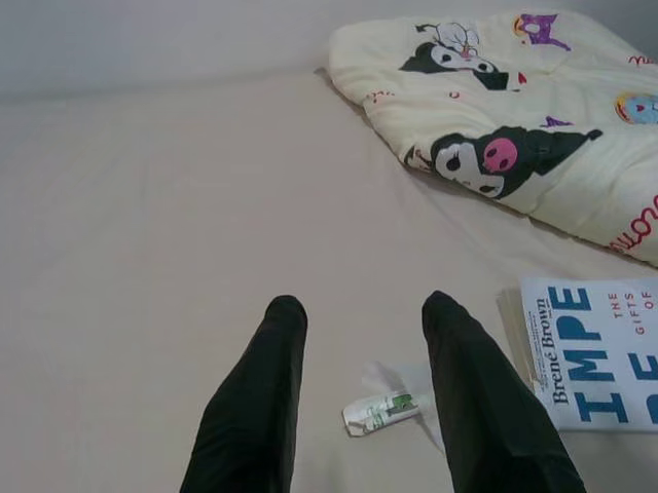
Check whether the surface at [482, 112] lies at a greater depth than the surface at [79, 416]. (yes/no) Yes.
Of the two, the wrapper @ [386, 409] and the surface at [328, 222], which is closest to the camera? The wrapper @ [386, 409].
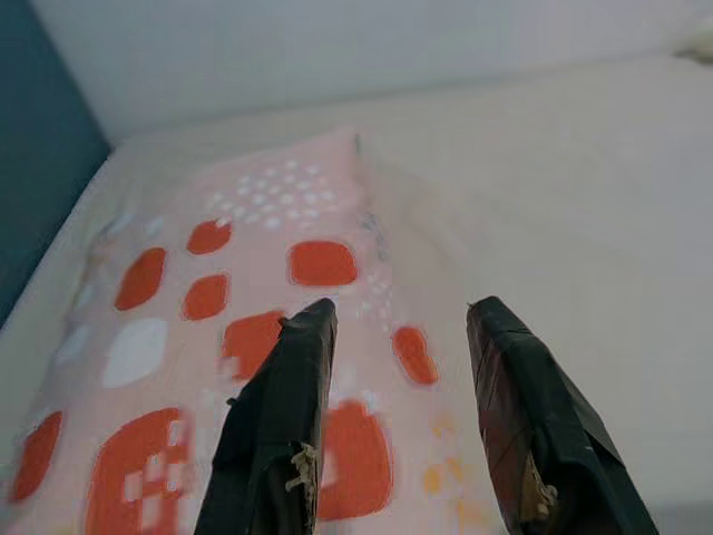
Check whether the pillow @ [224, 313] lies at a greater depth than the surface at [521, 394]. (yes/no) Yes.
Of the two, the surface at [292, 450] and the surface at [269, 126], which is closest to the camera? The surface at [292, 450].
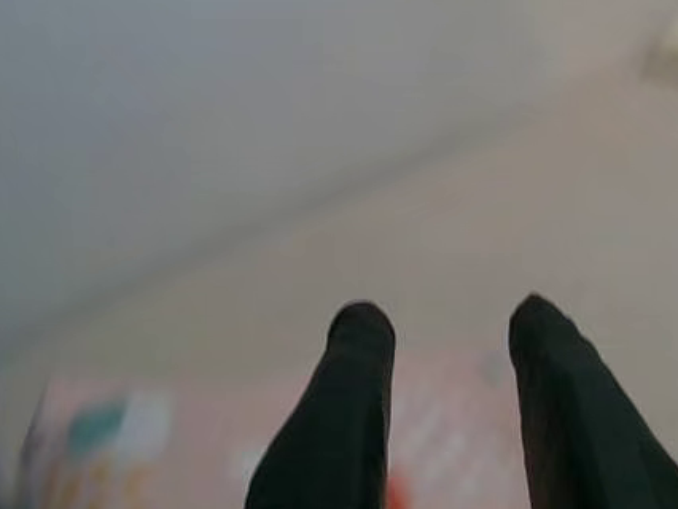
Check whether the pillow @ [140, 493] lies at a greater depth than the surface at [631, 446]. (yes/no) Yes.
Of the two, the surface at [280, 274] and the surface at [487, 457], which is closest to the camera? The surface at [487, 457].
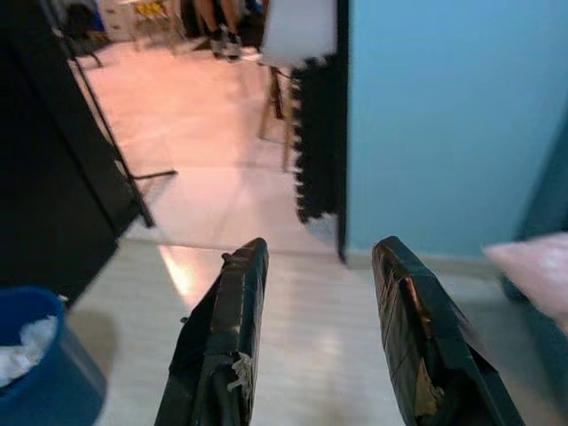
Check whether the surface at [341, 227] lies at a greater depth than the surface at [368, 395]. (yes/no) Yes.
Of the two, the surface at [263, 256] and the surface at [366, 199], which is closest to the camera? The surface at [263, 256].
